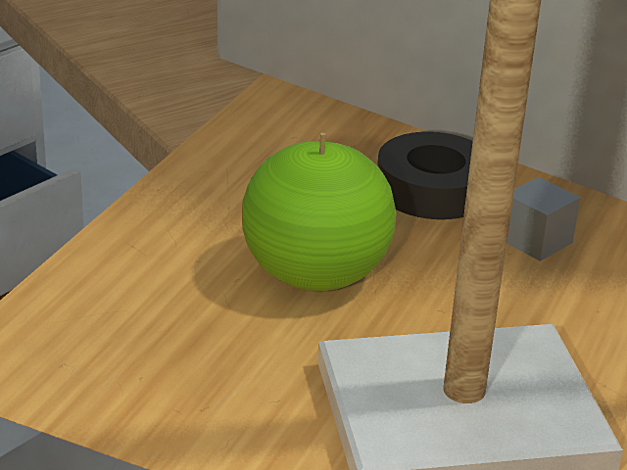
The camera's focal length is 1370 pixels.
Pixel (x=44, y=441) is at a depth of 75.9 inches.
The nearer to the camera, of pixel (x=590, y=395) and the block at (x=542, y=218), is pixel (x=590, y=395).
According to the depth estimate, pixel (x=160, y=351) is 24.3 inches from the camera.
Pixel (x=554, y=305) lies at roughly 26.0 inches from the camera.
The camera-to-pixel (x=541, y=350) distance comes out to 23.8 inches.
